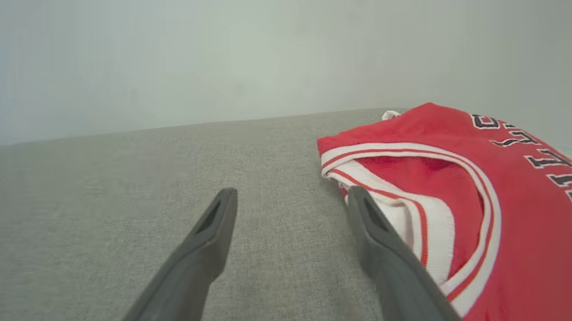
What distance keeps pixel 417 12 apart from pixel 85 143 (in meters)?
0.562

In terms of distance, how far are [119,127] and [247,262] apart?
1.566 feet

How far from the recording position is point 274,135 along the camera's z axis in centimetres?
34.1

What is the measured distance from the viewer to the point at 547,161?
0.199m

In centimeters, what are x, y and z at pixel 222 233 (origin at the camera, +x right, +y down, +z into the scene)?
(-2.0, 2.4, 9.0)

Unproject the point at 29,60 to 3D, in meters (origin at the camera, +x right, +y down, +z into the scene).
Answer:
(-0.413, -0.160, 0.474)

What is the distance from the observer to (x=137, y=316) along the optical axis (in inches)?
2.37

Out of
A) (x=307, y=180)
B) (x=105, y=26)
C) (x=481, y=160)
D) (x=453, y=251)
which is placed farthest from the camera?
(x=105, y=26)

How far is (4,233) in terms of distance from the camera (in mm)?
203

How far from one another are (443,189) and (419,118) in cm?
8.3

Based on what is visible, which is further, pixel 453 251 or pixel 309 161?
pixel 309 161

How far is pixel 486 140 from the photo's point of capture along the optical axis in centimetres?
21.9

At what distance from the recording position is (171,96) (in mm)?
529

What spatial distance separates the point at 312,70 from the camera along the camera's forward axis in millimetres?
541

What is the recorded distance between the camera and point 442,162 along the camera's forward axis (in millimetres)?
183

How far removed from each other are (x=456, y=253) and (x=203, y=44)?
1.620 ft

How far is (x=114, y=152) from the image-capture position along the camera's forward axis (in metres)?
0.311

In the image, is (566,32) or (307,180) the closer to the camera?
(307,180)

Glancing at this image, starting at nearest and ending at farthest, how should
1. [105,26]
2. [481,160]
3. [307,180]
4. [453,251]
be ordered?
[453,251] → [481,160] → [307,180] → [105,26]

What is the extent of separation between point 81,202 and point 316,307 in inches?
8.17

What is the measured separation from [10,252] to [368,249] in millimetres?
242

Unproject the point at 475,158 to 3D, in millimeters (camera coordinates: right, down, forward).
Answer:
(132, -2, 187)
